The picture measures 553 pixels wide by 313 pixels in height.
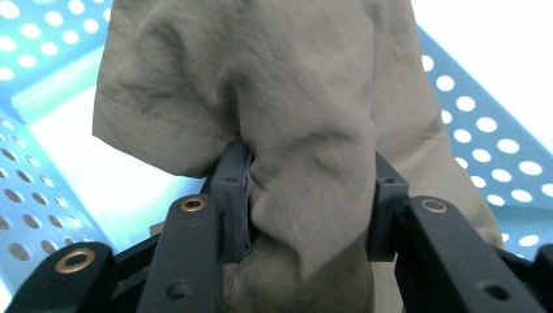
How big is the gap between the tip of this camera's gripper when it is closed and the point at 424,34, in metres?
0.099

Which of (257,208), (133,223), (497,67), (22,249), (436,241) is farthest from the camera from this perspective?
(497,67)

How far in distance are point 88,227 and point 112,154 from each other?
1.89 inches

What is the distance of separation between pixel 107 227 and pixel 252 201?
135 millimetres

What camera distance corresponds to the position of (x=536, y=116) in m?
0.228

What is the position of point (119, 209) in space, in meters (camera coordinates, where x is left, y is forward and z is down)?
(0.099, 0.178, 0.034)

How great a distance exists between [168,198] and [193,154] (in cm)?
8.4

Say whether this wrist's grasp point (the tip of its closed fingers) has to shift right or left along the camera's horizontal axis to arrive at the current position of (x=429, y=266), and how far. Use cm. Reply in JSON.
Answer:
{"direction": "right", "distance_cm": 2.2}

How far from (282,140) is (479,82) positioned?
0.385 feet

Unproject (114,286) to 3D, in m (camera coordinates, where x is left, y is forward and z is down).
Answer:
(0.036, 0.062, 0.029)

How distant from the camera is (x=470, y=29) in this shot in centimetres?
24.3

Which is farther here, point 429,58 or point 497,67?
point 497,67

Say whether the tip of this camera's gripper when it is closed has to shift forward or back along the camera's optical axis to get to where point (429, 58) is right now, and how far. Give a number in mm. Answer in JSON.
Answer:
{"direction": "forward", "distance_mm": 34}

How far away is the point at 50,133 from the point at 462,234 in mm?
229

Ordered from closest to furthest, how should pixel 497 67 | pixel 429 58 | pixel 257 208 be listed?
pixel 257 208, pixel 429 58, pixel 497 67

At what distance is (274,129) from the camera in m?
0.081

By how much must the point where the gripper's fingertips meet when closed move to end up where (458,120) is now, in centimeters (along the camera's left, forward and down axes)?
(-9.1, 4.3, -2.6)

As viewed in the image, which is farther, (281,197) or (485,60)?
(485,60)

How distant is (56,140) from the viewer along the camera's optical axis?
185mm

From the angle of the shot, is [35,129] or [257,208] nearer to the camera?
[257,208]

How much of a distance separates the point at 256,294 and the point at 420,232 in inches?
1.86

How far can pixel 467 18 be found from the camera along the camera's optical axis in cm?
24.6

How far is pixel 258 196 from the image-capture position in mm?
86

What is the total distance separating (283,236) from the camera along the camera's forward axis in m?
0.078

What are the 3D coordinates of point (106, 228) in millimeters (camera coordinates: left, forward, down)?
(105, 174, 45)

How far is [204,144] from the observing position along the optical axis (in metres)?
0.109

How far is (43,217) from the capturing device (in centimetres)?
13.6
